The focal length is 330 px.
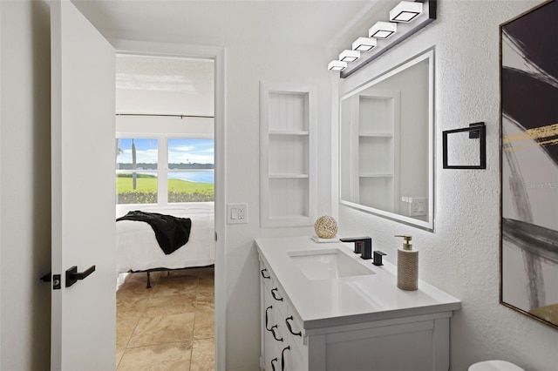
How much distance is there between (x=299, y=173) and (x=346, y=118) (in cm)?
50

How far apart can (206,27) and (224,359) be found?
6.90 feet

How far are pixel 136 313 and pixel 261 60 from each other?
263 centimetres

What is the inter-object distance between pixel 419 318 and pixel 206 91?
12.8ft

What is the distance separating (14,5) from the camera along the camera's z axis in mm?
1225

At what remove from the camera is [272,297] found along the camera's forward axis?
171 cm

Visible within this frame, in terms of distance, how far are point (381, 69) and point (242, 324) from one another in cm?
178

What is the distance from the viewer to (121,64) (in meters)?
3.21

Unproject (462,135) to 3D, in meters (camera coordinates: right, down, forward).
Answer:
(0.66, -0.18, 1.17)

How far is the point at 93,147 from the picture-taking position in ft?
5.55

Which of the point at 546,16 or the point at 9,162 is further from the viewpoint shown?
the point at 9,162

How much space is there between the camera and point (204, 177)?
6602 millimetres

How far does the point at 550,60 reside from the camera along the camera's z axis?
84 cm

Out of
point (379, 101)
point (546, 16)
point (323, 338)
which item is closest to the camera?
point (546, 16)

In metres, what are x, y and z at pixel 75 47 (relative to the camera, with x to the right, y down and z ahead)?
(-0.92, -0.62, 1.48)

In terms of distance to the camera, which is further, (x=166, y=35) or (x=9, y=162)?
(x=166, y=35)

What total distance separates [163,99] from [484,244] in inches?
187

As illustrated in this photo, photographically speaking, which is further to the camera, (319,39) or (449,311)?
(319,39)

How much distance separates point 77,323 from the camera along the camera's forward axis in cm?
150

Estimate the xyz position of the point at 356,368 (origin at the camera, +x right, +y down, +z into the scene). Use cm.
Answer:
(27, 63, 112)

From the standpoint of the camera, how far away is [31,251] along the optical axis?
1357 millimetres

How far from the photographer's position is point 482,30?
1.09 m

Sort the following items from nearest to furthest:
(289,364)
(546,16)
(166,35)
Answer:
(546,16)
(289,364)
(166,35)
